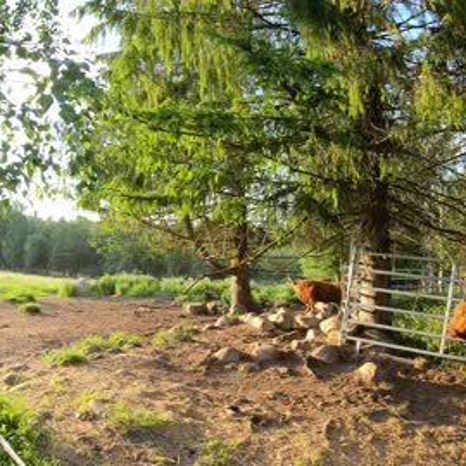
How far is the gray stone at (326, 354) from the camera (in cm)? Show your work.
Edge pixels: (308, 353), (339, 356)
Real size ≈ 37.7 cm
Size in the image = √((339 - 308)² + (356 - 353)²) = 31 px
Focal length ≈ 710 px
Distance from the camera = focal length × real size / size in the image = 710 × 37.7 / 31 = 863.5 cm
